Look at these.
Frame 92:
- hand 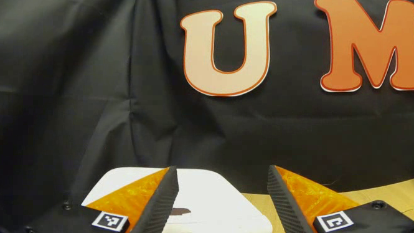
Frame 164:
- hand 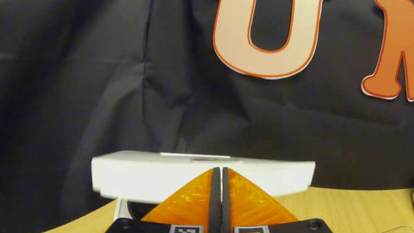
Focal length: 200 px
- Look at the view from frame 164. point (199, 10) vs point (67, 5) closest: point (67, 5)
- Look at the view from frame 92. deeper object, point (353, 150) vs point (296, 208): point (353, 150)
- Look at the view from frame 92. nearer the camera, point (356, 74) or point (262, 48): point (356, 74)
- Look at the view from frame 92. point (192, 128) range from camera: 74.1 cm
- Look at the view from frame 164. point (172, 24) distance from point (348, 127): 69.5 cm
